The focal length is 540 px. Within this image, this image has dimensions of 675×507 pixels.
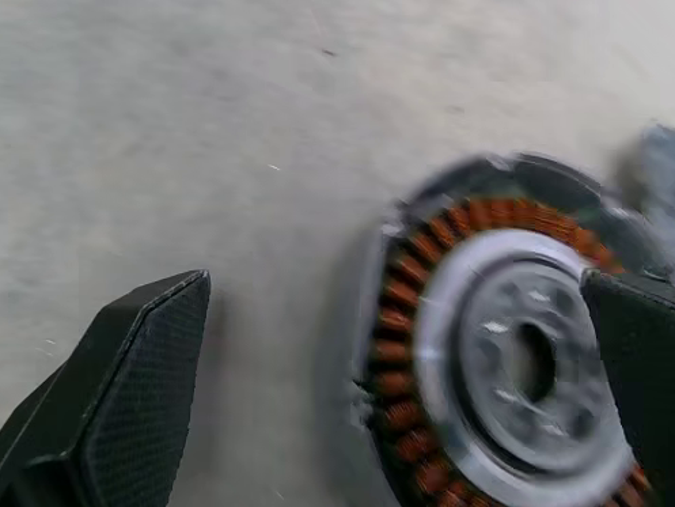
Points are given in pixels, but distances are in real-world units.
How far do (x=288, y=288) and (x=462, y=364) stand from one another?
0.040m

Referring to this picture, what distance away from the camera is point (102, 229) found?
10.7cm

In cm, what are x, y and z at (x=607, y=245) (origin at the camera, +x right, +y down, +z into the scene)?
(6.6, -0.2, 13.2)

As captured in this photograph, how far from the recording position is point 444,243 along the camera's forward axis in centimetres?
11.4

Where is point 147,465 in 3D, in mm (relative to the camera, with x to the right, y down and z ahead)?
(-25, 27, 70)

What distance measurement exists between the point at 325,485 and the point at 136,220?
2.60 inches

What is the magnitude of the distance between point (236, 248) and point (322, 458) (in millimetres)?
47

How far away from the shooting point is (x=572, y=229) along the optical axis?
0.128 metres

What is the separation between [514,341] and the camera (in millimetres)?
114

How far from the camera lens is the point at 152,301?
7.9cm

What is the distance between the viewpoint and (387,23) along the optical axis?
0.158 m

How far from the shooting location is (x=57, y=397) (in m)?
0.062

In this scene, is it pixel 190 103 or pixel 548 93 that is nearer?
pixel 190 103

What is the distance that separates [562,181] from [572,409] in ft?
0.179

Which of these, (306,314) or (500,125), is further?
(500,125)

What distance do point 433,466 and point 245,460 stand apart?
3.5cm

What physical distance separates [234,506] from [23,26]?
0.109m

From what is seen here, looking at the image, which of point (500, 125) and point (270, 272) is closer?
point (270, 272)

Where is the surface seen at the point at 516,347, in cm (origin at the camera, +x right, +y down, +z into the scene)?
(3.8, 2.0, 11.5)

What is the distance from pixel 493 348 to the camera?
11.0 cm

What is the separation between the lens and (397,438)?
100 millimetres
